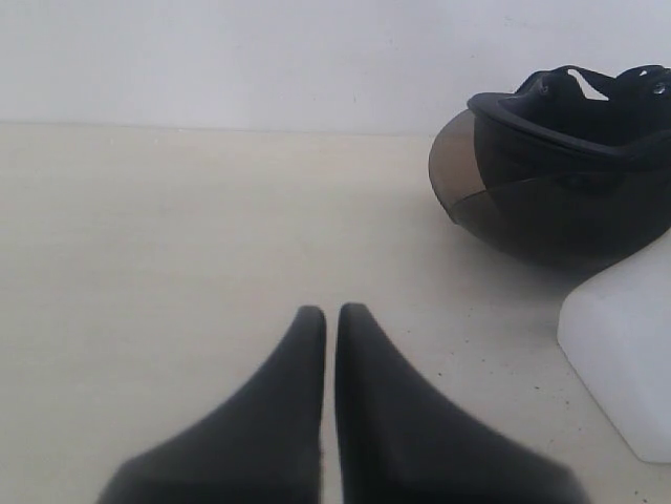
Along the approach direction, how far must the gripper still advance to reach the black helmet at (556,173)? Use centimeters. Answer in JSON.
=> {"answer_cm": 22.3}
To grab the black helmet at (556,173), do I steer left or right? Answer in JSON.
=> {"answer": "right"}
